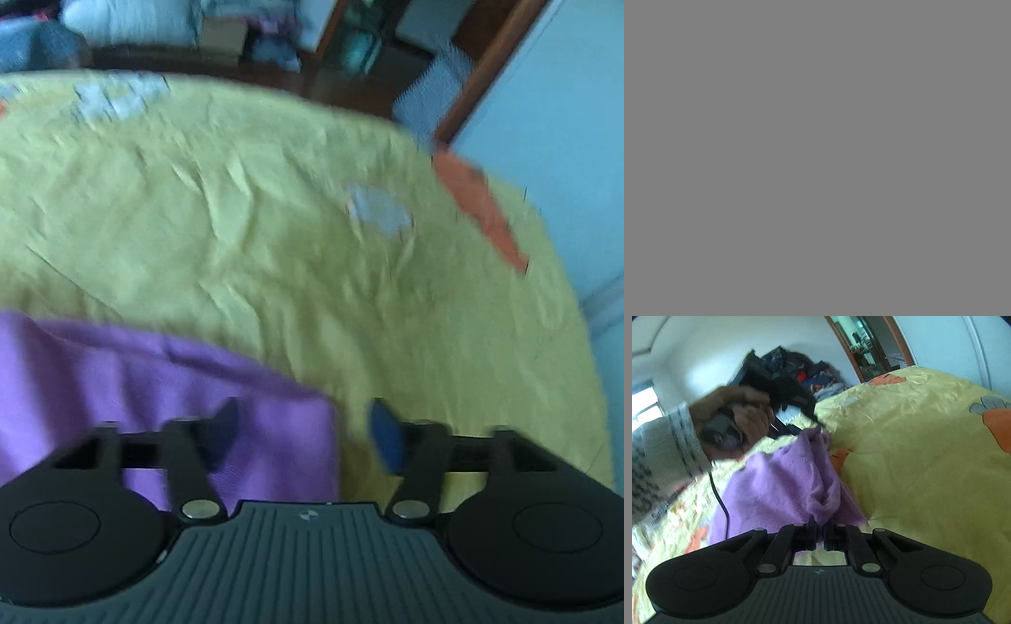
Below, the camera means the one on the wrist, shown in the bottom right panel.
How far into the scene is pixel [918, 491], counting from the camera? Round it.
About 14 cm.

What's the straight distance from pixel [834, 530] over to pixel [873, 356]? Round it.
About 413 cm.

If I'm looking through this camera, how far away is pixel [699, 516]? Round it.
About 41 cm.

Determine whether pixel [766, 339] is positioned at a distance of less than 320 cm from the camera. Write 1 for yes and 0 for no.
1

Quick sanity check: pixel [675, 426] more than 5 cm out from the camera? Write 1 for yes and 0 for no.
1

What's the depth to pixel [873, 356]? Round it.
About 310 cm.

